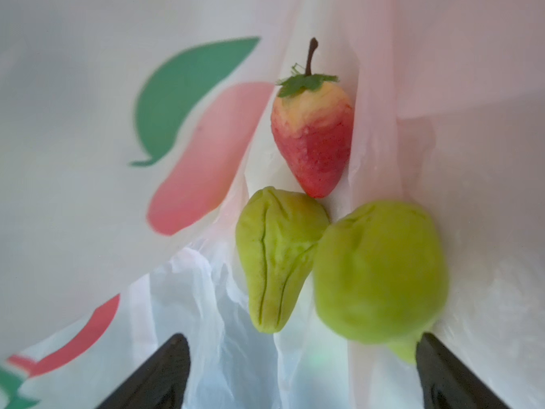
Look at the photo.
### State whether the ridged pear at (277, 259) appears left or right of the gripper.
Left.

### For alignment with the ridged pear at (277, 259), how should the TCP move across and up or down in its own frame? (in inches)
Left 0.5 inches, down 1.0 inches.

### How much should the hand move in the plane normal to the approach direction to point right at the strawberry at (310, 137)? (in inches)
Right 0.3 inches, up 1.9 inches.

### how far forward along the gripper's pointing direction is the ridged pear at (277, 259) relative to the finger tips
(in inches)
~3.0 inches.

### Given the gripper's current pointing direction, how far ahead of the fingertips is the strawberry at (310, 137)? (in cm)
~8.0 centimeters.

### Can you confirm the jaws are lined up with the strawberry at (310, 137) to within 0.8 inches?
No.

